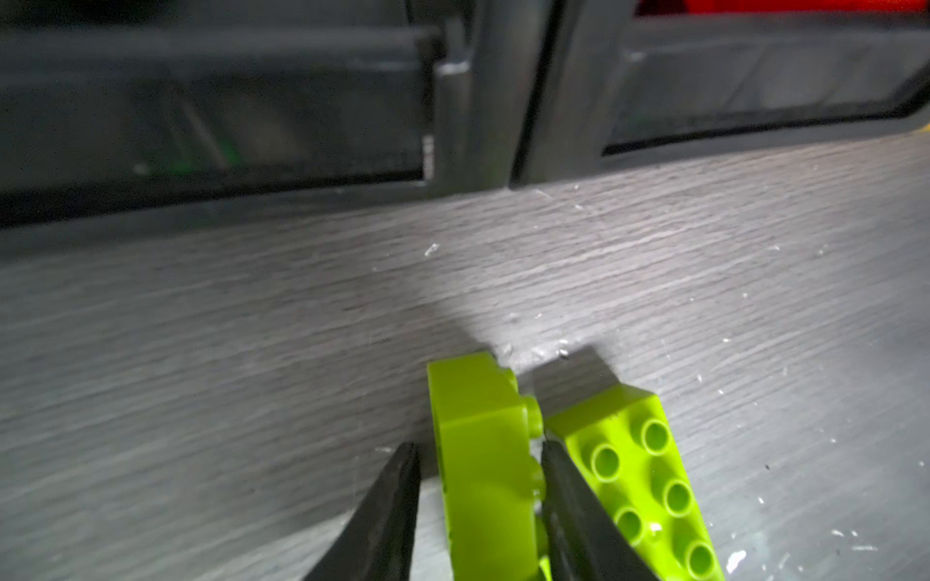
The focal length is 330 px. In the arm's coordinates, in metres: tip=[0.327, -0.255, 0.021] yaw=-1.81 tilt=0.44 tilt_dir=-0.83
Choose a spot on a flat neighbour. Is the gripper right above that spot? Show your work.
Flat neighbour: pixel (640, 472)
Going straight down, the gripper lands at: (473, 466)
Offset right in the image ≈ 0.044 m
Offset up in the image ≈ 0.000 m
Image right, in the arm's axes = (cos(yaw), sin(yaw)) = (cos(-1.81), sin(-1.81)) = (-0.237, -0.972)
Image up, in the arm's axes = (-sin(yaw), cos(yaw)) = (0.972, -0.237)
Move = offset right × image right + offset up × image up = 0.044 × (-0.237, -0.972) + 0.000 × (0.972, -0.237) = (-0.010, -0.043) m
Goal = tip + move = (0.327, -0.255) + (-0.010, -0.043) = (0.317, -0.298) m
Length of the move = √((-0.010)² + (-0.043)²) = 0.044 m
Lined up (within 0.02 m)? 0.044 ≥ 0.02, so no
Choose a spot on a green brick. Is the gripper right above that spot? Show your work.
Green brick: pixel (483, 478)
Going straight down, the gripper lands at: (473, 466)
Offset right in the image ≈ -0.003 m
Offset up in the image ≈ 0.012 m, ignoring height (the point only appears below the landing spot because of the viewpoint)
Image right, in the arm's axes = (cos(yaw), sin(yaw)) = (cos(-1.81), sin(-1.81)) = (-0.237, -0.972)
Image up, in the arm's axes = (-sin(yaw), cos(yaw)) = (0.972, -0.237)
Move = offset right × image right + offset up × image up = -0.003 × (-0.237, -0.972) + 0.012 × (0.972, -0.237) = (0.012, 0.000) m
Goal = tip + move = (0.327, -0.255) + (0.012, 0.000) = (0.339, -0.255) m
Length of the move = √(0.012² + 0.000²) = 0.012 m
Lined up (within 0.02 m)? 0.012 < 0.02, so yes
